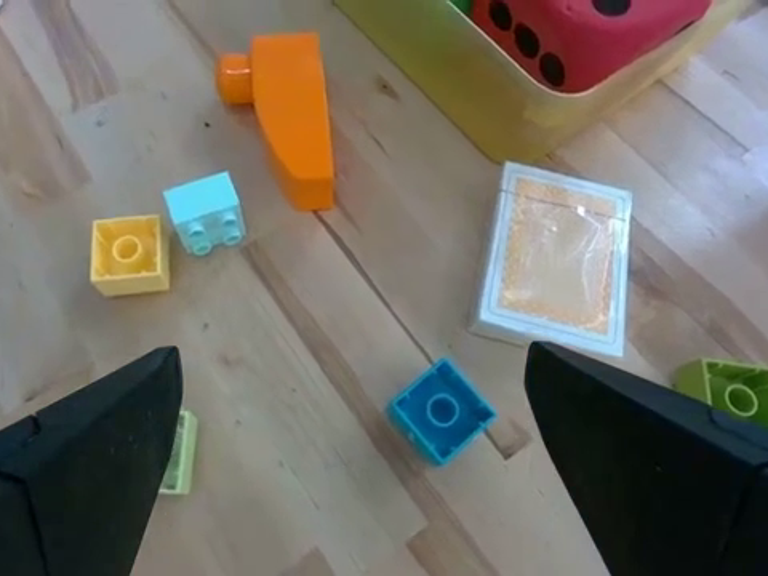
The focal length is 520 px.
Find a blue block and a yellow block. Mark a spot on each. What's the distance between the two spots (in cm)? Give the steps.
Blue block: at (439, 410), depth: about 21.8 cm
Yellow block: at (130, 266), depth: about 23.9 cm
Difference in the image plane: about 15.0 cm
Depth difference = 23.9 - 21.8 = 2.1 cm
Distance = sqrt(difference in the image plane^2 + depth difference^2) = sqrt(15.0^2 + 2.1^2) = 15.1 cm
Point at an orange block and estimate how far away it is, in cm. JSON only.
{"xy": [272, 77], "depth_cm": 26.9}
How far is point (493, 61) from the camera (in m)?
0.238
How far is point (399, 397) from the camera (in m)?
0.215
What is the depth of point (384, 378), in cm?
24.2
